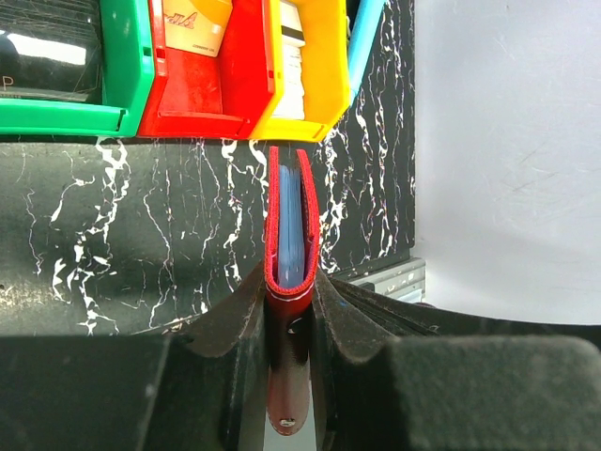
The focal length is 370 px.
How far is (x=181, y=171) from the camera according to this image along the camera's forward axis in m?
0.38

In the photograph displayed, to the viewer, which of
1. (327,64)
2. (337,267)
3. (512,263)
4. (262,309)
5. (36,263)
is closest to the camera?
(262,309)

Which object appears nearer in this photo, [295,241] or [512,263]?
[295,241]

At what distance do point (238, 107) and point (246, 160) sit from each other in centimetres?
6.8

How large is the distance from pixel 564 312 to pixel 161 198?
0.64m

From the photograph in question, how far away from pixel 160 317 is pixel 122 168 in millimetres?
152

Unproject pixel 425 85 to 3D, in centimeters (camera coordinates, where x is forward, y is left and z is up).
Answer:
(70.7, -25.6, 27.8)

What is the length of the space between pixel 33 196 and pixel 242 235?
213 millimetres

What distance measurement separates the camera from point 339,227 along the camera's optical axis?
571 mm

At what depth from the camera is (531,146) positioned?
597mm

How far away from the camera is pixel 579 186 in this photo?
0.56m

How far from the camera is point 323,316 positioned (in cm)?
9.0

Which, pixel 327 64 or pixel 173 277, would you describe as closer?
pixel 173 277

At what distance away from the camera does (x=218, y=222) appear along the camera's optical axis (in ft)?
1.36

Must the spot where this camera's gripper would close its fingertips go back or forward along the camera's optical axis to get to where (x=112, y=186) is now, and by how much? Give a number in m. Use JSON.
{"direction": "forward", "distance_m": 0.184}

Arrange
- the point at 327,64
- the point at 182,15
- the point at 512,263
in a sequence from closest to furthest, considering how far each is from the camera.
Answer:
the point at 182,15
the point at 327,64
the point at 512,263

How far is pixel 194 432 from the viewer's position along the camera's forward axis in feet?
0.14

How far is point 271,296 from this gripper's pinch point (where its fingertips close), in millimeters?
52

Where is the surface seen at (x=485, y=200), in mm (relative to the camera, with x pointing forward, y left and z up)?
(656, -344, 50)

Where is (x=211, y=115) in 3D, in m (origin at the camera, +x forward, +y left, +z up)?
(0.348, 0.078, 0.107)

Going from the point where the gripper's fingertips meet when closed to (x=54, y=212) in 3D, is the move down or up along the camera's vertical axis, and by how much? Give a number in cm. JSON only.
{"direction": "up", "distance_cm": 3.1}

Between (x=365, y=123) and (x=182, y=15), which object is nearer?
(x=182, y=15)

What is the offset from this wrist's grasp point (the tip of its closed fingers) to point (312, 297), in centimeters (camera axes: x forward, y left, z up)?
(-4.6, -0.7, -0.1)

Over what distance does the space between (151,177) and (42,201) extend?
0.310 feet

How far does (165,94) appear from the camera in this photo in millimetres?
358

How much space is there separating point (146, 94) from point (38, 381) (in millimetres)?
295

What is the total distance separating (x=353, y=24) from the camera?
0.55 metres
